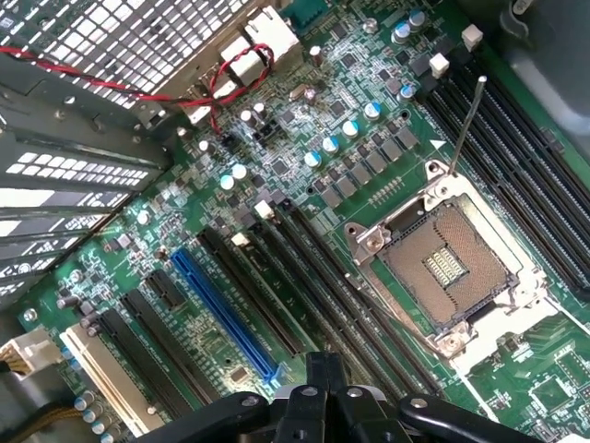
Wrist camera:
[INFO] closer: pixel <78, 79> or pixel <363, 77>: pixel <78, 79>
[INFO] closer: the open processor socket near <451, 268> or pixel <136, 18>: pixel <136, 18>
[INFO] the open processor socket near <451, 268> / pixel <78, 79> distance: 200mm
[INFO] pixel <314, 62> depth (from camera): 199mm
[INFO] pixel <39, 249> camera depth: 196mm
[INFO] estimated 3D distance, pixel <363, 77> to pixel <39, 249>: 202mm
